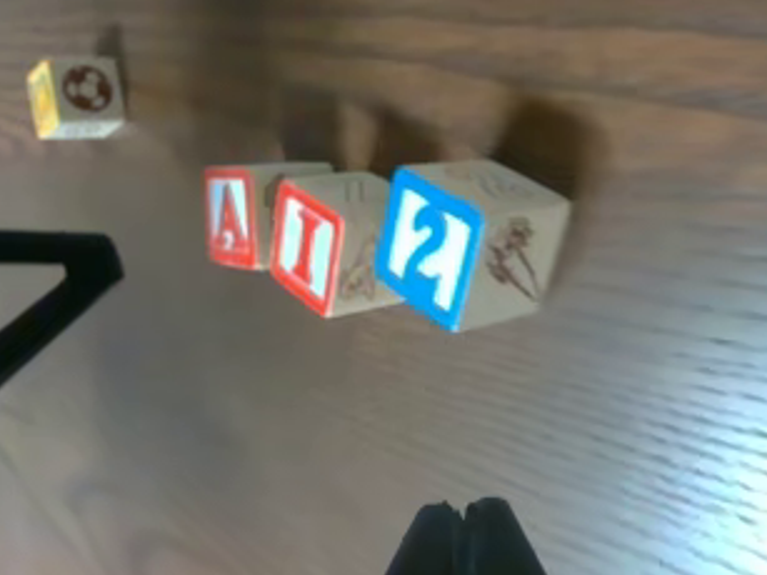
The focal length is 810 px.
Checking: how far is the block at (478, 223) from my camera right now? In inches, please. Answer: about 6.7 in
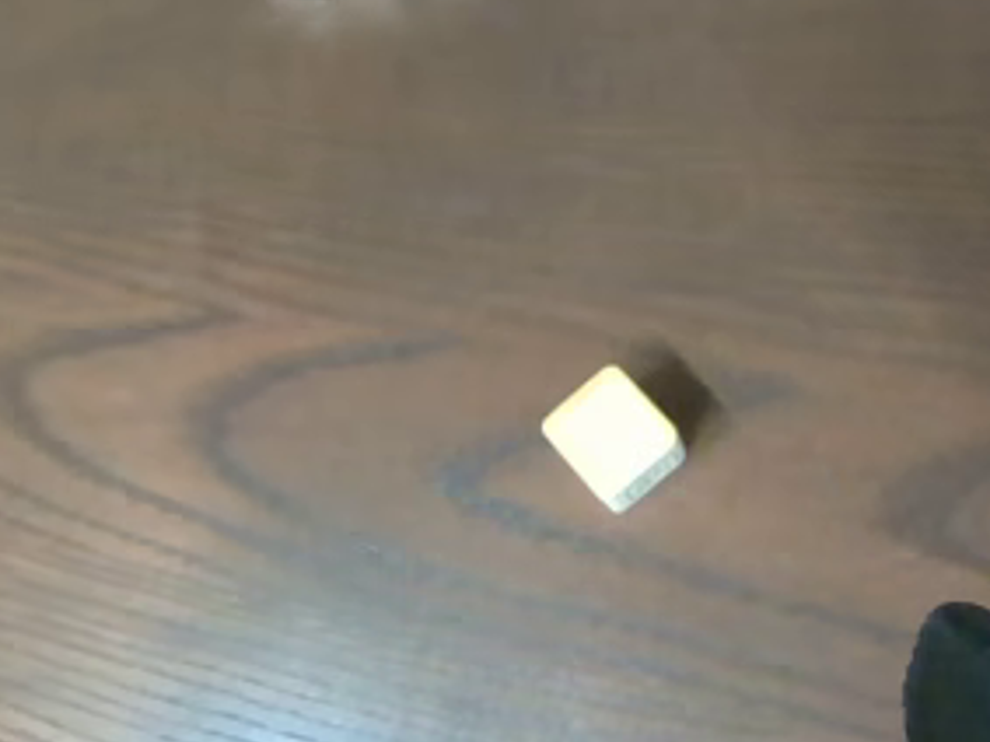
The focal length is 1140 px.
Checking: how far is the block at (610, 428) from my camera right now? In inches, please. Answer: about 13.3 in
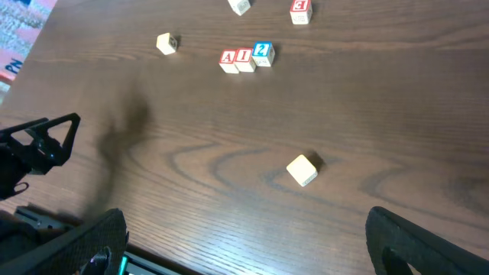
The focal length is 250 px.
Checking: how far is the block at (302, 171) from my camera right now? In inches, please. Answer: about 13.2 in
